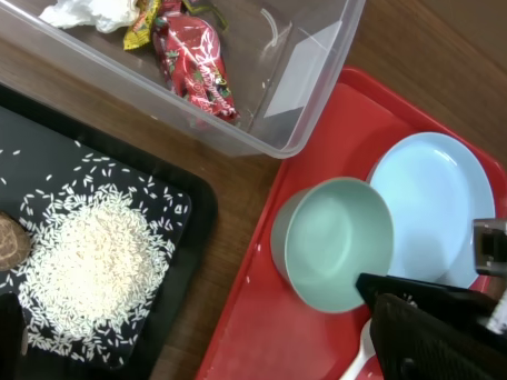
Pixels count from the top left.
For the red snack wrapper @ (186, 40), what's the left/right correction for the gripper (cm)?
left: 1.2 cm
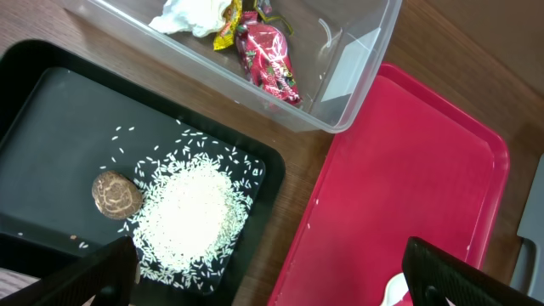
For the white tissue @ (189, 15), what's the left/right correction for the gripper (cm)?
left: 8.6 cm
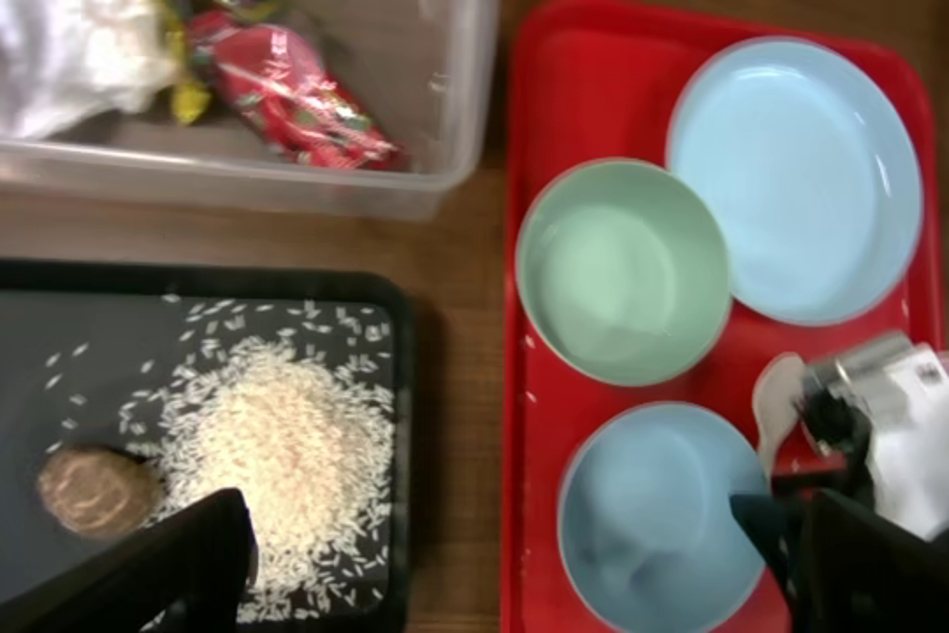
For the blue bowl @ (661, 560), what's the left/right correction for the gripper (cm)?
right: 7.5 cm
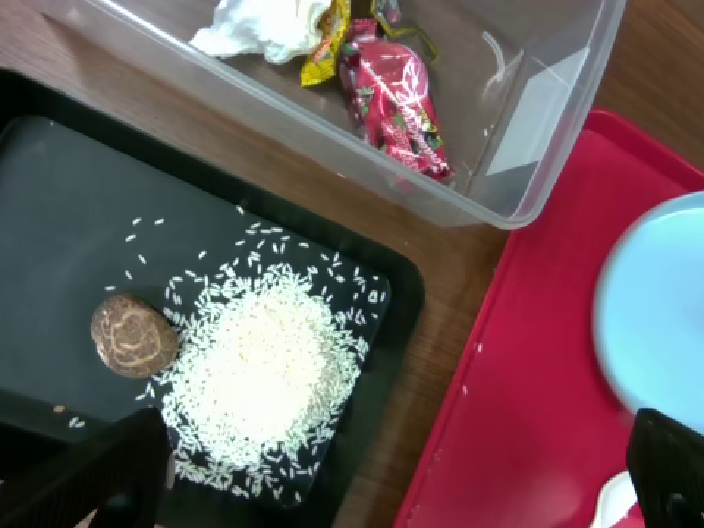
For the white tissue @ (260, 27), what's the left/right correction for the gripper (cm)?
left: 8.6 cm
